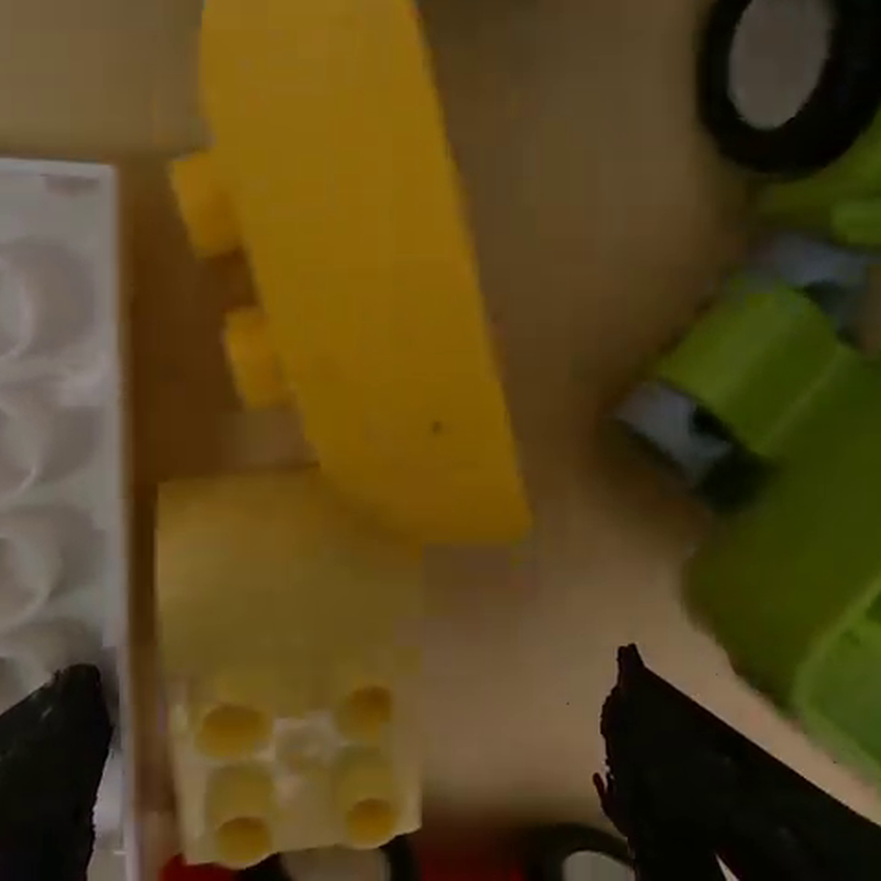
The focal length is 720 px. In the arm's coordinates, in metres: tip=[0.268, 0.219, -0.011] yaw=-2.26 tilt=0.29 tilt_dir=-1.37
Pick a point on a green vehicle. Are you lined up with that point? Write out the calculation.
Green vehicle: at (788, 426)
Where the gripper would land: (353, 707)
Error right in the image ≈ 0.058 m
Error up in the image ≈ 0.036 m
Image right, in the arm's axes = (cos(yaw), sin(yaw)) = (cos(-2.26), sin(-2.26)) = (-0.636, -0.772)
Image up, in the arm's axes = (-sin(yaw), cos(yaw)) = (0.772, -0.636)
Move = error right · image right + error up · image up = 0.058 · (-0.636, -0.772) + 0.036 · (0.772, -0.636) = (-0.009, -0.068) m
New position = tip + move = (0.268, 0.219) + (-0.009, -0.068) = (0.259, 0.151) m
Distance to move = √((-0.009)² + (-0.068)²) = 0.069 m
Lined up (within 0.02 m)? 0.069 ≥ 0.02, so no
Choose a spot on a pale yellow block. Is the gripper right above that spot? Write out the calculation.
Pale yellow block: at (287, 591)
Where the gripper would land: (353, 707)
Error right in the image ≈ -0.008 m
Error up in the image ≈ 0.018 m
Image right, in the arm's axes = (cos(yaw), sin(yaw)) = (cos(-2.26), sin(-2.26)) = (-0.636, -0.772)
Image up, in the arm's axes = (-sin(yaw), cos(yaw)) = (0.772, -0.636)
Move = error right · image right + error up · image up = -0.008 · (-0.636, -0.772) + 0.018 · (0.772, -0.636) = (0.019, -0.005) m
New position = tip + move = (0.268, 0.219) + (0.019, -0.005) = (0.287, 0.214) m
Distance to move = √(0.019² + (-0.005)²) = 0.01965 m
Lined up (within 0.02 m)? 0.01965 < 0.02, so yes
